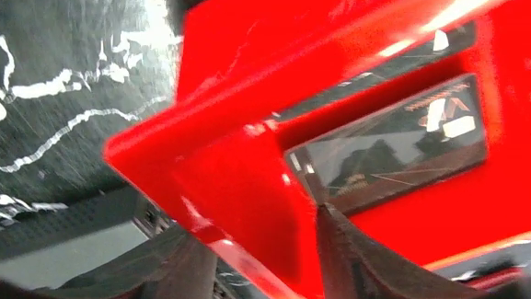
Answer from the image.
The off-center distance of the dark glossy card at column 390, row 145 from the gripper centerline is 55 millimeters right.
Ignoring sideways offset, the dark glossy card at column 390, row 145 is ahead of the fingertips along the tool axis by 36 millimeters.
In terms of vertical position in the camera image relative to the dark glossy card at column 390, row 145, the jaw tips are further down.
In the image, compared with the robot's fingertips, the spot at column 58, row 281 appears lower.
